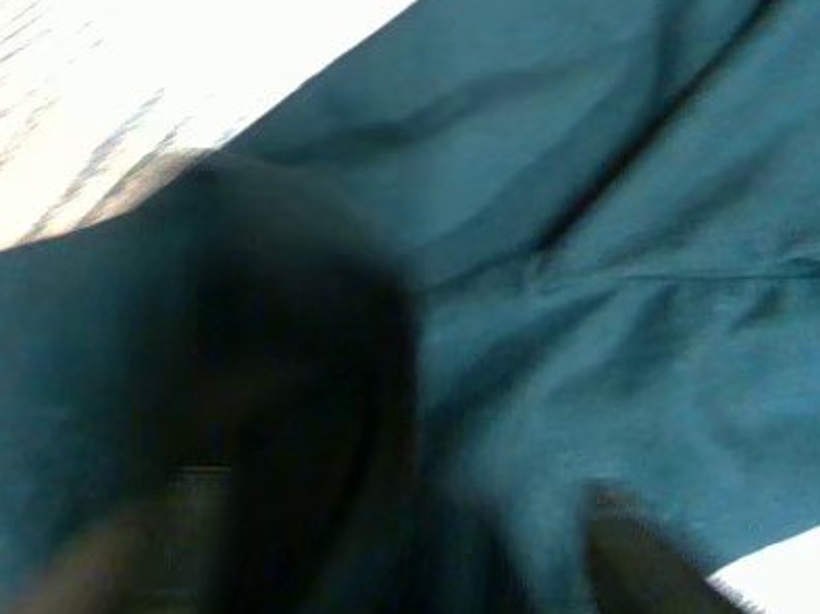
Q1. For a student exercise: find the displacement, in the gripper frame, from the fingertips to the dark fabric at (685, 155).
A1. It's 8.0 centimeters to the right, 1.7 centimeters up and 11.1 centimeters forward.

